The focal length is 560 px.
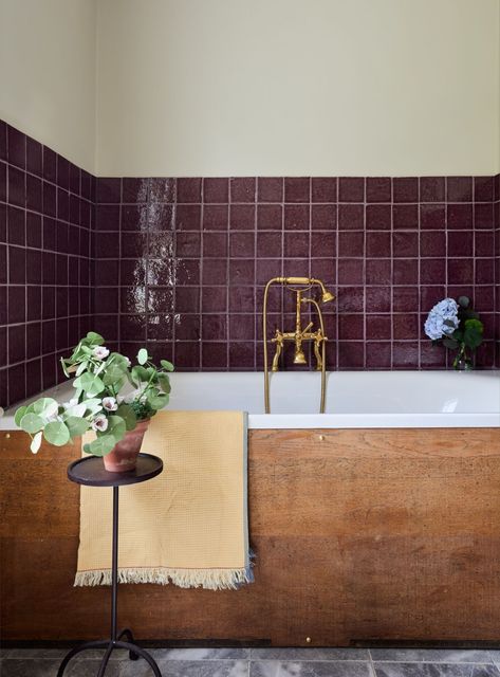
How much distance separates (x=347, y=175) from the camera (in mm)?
2605

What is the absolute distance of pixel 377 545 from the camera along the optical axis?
1.59m

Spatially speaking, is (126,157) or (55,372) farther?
(126,157)

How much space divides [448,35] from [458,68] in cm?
15

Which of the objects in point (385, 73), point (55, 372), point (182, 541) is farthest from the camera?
point (385, 73)

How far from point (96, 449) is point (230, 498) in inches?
18.2

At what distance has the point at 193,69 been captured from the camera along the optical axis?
2594 millimetres

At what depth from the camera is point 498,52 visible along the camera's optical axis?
2.59 meters

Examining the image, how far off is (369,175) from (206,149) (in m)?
0.76

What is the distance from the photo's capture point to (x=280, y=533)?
159 centimetres

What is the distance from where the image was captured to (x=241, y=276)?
2.63 m

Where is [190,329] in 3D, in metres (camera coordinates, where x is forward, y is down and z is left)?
(2.64, -0.04, 0.28)

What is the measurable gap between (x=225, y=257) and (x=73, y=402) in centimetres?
147

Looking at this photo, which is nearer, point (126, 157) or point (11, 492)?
point (11, 492)

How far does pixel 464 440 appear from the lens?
1575 mm

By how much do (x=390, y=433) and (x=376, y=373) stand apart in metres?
0.99

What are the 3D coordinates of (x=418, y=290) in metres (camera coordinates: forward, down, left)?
(2.62, -0.22, -0.78)

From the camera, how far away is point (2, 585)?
1.59 meters

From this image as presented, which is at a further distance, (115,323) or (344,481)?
(115,323)

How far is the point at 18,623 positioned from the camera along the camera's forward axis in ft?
5.31

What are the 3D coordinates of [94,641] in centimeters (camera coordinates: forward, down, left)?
(146, 78, 40)

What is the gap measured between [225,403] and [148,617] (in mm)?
1037

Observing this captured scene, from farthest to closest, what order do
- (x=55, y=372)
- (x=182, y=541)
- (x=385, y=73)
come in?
(x=385, y=73) > (x=55, y=372) > (x=182, y=541)
